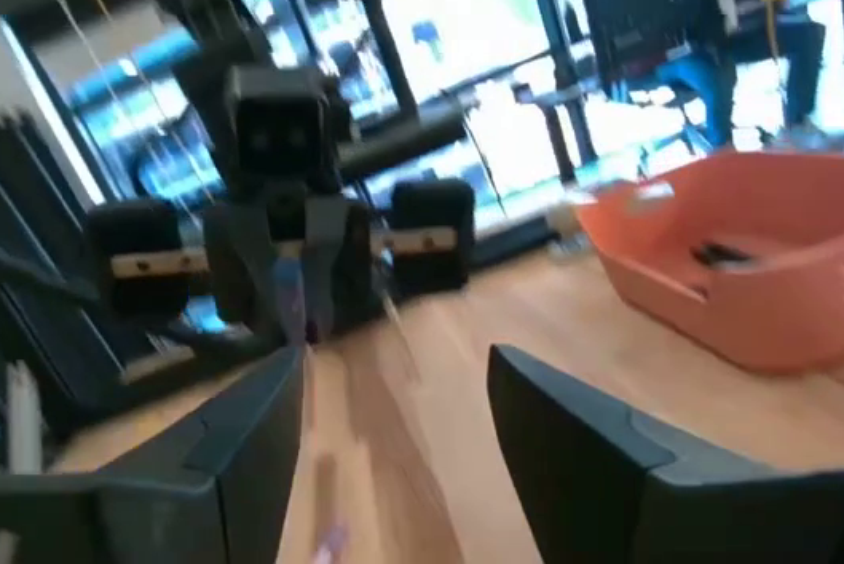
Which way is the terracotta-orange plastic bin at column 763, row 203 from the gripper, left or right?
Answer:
right
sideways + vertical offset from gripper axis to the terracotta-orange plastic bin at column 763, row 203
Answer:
0.314 metres right, 0.033 metres down
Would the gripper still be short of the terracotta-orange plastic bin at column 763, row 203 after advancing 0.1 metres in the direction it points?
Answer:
Yes
